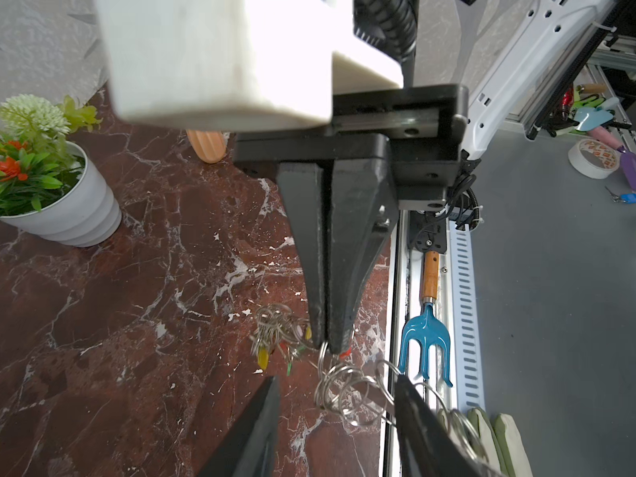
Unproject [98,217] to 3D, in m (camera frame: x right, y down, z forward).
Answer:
(-0.337, -0.031, 0.442)

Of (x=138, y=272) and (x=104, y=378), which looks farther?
(x=138, y=272)

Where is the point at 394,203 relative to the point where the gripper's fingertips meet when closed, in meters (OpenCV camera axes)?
(0.033, -0.067, 0.039)

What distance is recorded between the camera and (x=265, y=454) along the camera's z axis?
82mm

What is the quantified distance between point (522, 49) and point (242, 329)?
0.501 metres

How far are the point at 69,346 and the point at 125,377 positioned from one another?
97mm

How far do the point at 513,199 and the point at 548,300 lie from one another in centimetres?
19.9

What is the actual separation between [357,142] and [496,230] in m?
0.510

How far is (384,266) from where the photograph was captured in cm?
45.9

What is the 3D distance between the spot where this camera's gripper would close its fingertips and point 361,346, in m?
0.329

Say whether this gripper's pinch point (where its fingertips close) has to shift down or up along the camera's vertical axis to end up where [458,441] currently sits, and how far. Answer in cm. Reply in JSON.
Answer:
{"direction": "down", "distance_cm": 19.5}

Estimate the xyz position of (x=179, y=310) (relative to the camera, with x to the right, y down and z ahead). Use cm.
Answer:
(-21.0, 10.3, 43.0)

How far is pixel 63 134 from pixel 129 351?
31.3cm

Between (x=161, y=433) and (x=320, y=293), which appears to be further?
(x=161, y=433)

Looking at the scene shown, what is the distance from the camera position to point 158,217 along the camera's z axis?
19.94 inches

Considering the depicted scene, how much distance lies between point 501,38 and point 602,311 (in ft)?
1.738

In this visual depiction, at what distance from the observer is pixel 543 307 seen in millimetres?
423

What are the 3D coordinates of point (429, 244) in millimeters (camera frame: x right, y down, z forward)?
(202, 10, 469)

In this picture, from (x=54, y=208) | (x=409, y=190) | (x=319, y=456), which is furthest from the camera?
(x=54, y=208)

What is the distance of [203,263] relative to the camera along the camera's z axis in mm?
465

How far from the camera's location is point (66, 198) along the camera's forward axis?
1.255 ft

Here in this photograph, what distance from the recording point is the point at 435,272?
17.18 inches

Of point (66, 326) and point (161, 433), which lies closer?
point (161, 433)

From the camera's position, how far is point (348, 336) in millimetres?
125

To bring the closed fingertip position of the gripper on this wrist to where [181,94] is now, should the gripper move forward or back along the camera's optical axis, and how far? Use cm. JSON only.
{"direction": "back", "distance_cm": 4.6}

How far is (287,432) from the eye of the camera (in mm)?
355

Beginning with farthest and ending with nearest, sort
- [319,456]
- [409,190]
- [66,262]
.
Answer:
[66,262] → [319,456] → [409,190]
